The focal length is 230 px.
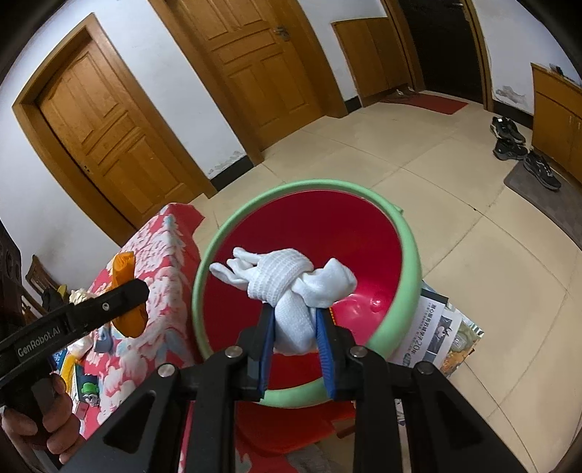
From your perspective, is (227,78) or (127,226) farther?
(127,226)

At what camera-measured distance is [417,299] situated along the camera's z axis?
0.431 feet

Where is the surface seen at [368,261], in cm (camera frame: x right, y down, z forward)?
(11.7, 3.7, 32.8)

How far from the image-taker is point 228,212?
1.433 meters

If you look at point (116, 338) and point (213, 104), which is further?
point (213, 104)

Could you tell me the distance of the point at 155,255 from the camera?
28.8 centimetres

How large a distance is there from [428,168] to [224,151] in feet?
4.522

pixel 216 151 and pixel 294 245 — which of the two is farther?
pixel 216 151

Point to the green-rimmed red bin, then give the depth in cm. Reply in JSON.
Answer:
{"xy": [408, 254], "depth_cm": 14.7}

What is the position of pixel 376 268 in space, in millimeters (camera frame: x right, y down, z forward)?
(132, 48, 330)

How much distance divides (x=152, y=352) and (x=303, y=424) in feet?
0.637

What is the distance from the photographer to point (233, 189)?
5.358ft

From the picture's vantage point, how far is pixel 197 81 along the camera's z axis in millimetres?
1192

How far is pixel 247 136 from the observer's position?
1.589 metres

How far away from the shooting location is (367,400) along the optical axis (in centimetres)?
5.0

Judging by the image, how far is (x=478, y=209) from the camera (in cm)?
68.1

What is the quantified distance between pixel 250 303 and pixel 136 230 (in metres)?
2.040

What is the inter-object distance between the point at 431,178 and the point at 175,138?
1614 millimetres

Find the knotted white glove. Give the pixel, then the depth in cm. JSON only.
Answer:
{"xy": [291, 280], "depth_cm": 10.7}
